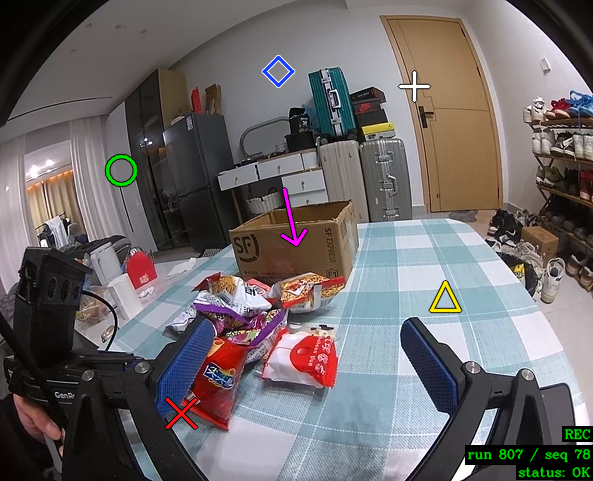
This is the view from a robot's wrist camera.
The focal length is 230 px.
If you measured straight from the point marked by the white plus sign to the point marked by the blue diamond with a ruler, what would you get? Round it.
1.5 m
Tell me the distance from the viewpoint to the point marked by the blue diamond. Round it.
1.9 m
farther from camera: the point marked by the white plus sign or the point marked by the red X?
The point marked by the white plus sign
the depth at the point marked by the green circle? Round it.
2.5 m
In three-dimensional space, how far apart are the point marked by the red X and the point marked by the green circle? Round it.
3.9 m
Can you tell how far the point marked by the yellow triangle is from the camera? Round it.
0.3 m
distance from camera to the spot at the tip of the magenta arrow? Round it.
0.4 m
